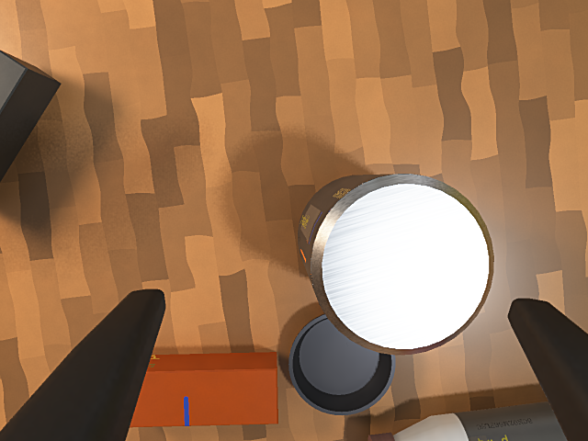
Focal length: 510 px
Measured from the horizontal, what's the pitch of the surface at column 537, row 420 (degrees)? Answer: Approximately 63 degrees.
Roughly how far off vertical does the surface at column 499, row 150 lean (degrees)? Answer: Approximately 90 degrees.
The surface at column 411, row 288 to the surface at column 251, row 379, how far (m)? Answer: Approximately 0.127 meters.
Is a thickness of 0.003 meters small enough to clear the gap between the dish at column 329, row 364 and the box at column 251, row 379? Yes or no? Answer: Yes.
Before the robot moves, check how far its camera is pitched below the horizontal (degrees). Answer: Approximately 84 degrees.
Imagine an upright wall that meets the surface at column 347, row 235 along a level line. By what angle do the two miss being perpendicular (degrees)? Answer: Approximately 0 degrees.
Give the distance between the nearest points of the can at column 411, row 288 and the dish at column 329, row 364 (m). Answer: Approximately 0.007 meters.
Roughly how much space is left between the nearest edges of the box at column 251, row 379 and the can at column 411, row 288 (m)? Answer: Approximately 0.051 meters.
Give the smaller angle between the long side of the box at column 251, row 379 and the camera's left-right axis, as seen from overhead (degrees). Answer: Approximately 1 degree.
